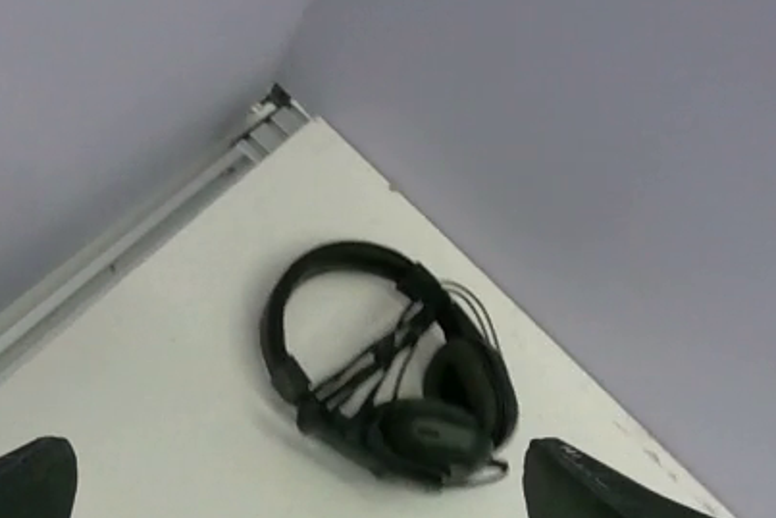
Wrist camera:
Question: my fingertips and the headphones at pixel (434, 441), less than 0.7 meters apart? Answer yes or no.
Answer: Yes

